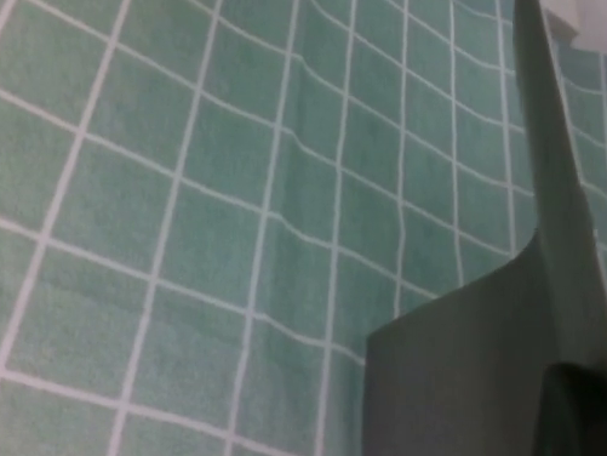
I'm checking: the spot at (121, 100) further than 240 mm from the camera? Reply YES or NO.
YES.
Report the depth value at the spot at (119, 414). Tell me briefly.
About 266 mm from the camera.
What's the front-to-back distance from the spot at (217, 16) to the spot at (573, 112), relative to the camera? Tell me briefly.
About 164 mm.
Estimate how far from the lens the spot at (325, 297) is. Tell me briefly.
It's 343 mm away.
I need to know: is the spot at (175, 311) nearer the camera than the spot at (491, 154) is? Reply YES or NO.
YES.
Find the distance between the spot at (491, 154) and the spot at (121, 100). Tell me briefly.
Roughly 255 mm in a straight line.
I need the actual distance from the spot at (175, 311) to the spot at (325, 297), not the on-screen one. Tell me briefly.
Somewhere around 78 mm.
